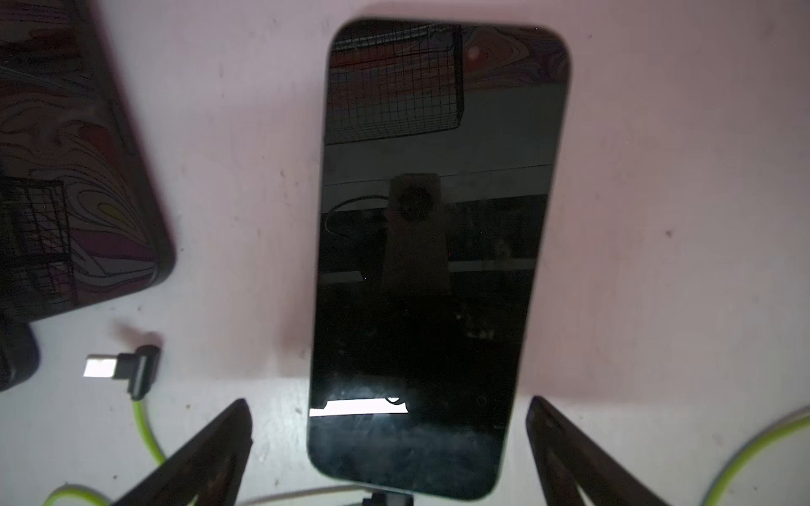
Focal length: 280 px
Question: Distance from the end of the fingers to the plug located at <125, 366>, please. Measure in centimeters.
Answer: 10.3 centimeters.

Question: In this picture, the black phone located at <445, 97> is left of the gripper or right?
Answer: Right.

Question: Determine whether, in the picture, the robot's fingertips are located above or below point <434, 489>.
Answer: Above.

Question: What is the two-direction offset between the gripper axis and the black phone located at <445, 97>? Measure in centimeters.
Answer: Right 1.7 centimeters; up 8.9 centimeters.

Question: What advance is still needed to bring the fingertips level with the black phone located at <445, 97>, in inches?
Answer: 1.6 inches.

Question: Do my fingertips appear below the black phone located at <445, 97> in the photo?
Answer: Yes.

